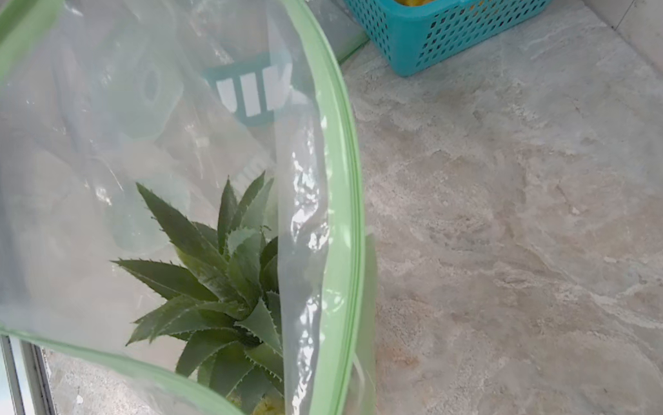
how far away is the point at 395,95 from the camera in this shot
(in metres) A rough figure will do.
Maybe 0.54 metres.

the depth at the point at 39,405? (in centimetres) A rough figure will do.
It's about 38 centimetres away.

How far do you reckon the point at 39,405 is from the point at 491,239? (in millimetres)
472 millimetres or so.

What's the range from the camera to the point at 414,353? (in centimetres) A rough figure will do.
Depth: 39 centimetres.

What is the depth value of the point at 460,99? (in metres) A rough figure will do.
The camera is 0.54 metres from the point at 460,99.

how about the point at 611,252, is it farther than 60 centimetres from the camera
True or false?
False

